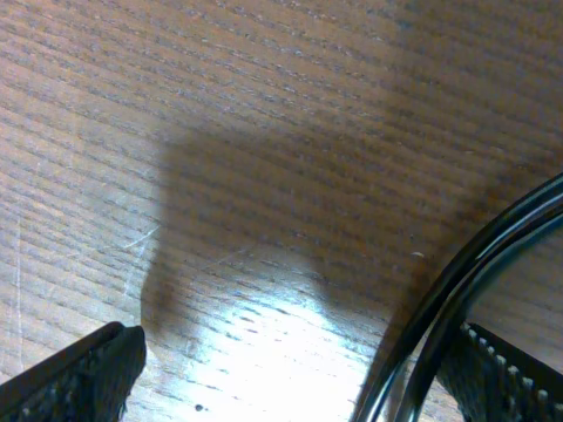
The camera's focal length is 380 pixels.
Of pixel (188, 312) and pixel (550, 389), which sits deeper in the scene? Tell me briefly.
Of pixel (188, 312) and pixel (550, 389), the more distant from the viewpoint is pixel (188, 312).
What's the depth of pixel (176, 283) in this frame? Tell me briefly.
From the viewpoint of this photo, pixel (176, 283) is 10.0 centimetres away.
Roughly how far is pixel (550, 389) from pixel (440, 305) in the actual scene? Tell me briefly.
The Euclidean distance from pixel (550, 389) to pixel (440, 305) measures 3.1 centimetres.
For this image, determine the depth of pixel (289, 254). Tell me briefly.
Relative to the camera, pixel (289, 254) sits at a depth of 9.5 centimetres.
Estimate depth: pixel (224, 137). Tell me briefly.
The z-distance from the camera to pixel (224, 137) is 9.1 centimetres.
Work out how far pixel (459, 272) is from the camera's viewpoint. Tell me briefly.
Pixel (459, 272) appears at a camera distance of 9.0 centimetres.
